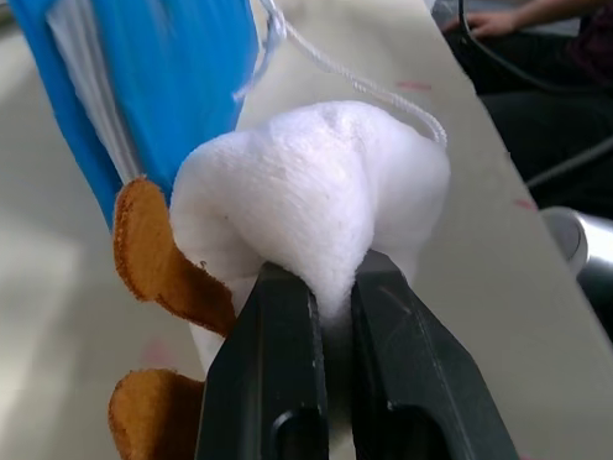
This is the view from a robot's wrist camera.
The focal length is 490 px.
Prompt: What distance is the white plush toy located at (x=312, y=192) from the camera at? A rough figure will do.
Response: From where the picture was taken, the white plush toy located at (x=312, y=192) is about 7 cm away.

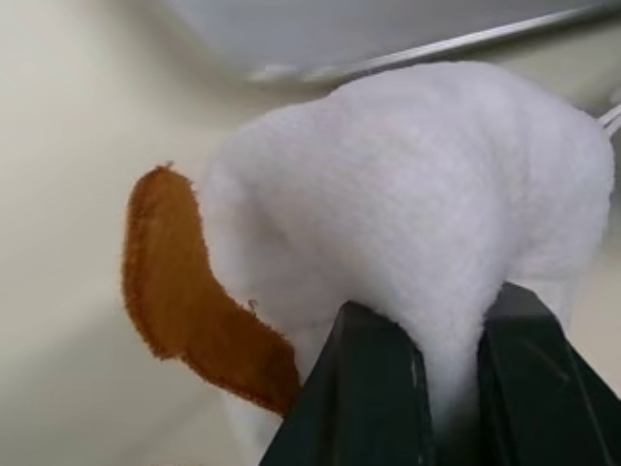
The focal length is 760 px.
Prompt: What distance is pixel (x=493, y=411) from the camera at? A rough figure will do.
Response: From where the picture was taken, pixel (x=493, y=411) is about 7 cm away.

